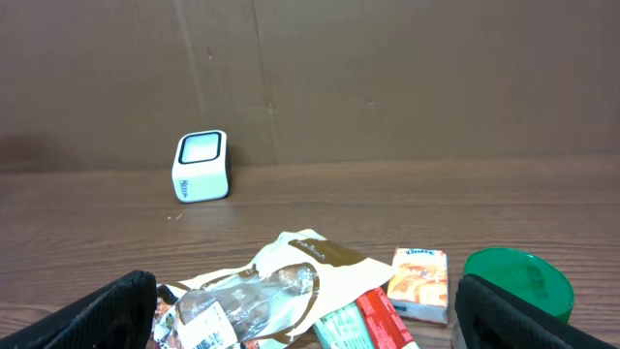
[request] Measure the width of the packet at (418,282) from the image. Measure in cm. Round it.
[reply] 5 centimetres
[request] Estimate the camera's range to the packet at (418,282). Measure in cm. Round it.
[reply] 30 centimetres
